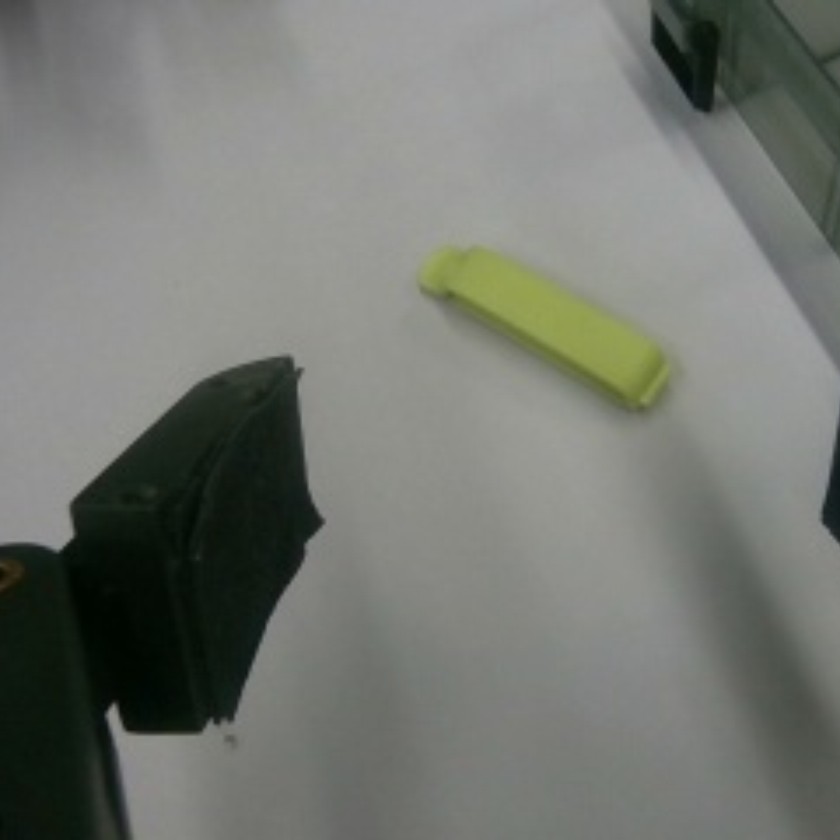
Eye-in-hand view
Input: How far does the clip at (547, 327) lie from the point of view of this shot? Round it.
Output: Roughly 17 cm.
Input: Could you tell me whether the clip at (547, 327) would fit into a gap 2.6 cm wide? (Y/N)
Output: Y
